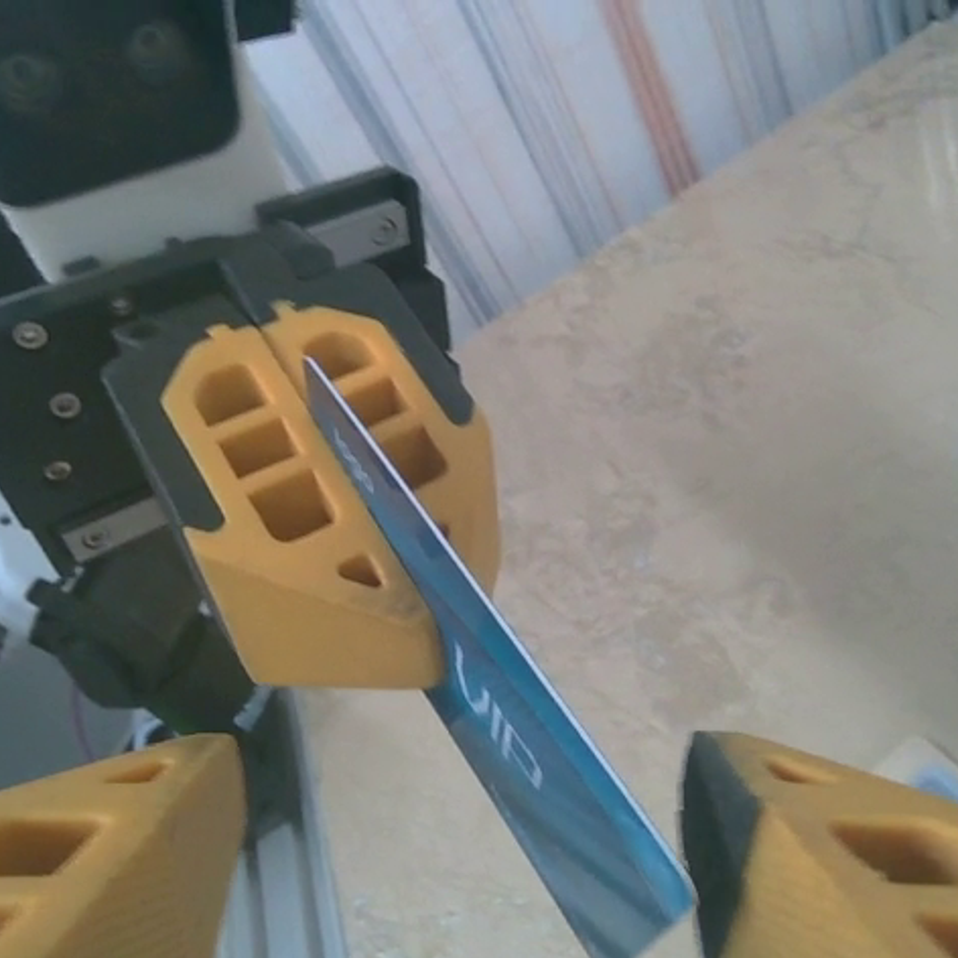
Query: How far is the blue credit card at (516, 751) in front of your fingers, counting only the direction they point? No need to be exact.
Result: It's 6 mm.
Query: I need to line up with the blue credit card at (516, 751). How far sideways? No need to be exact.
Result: 6 mm right.
